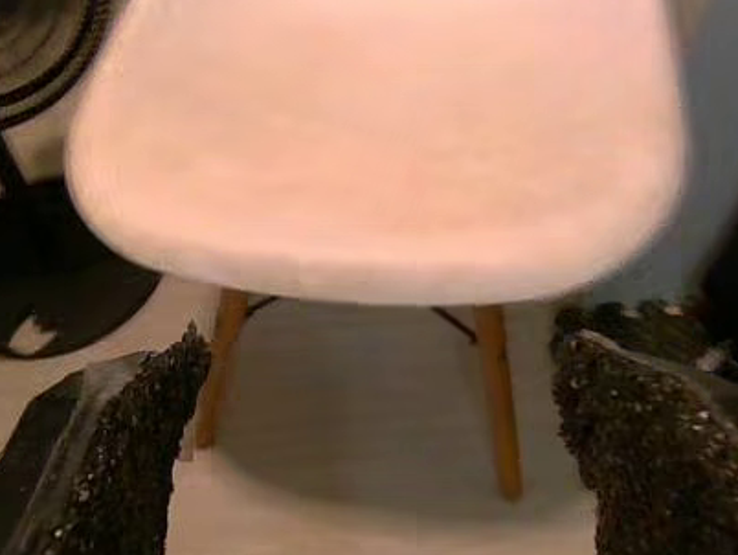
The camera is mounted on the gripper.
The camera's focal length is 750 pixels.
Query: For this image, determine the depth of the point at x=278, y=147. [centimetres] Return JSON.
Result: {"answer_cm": 58}
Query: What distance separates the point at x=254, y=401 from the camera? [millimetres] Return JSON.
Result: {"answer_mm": 916}
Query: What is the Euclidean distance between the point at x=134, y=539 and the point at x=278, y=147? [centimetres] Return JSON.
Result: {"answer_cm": 52}
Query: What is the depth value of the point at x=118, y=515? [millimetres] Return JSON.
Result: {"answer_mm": 74}
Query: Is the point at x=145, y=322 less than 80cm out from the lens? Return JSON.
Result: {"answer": false}
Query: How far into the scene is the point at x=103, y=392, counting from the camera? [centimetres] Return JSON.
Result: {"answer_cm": 8}
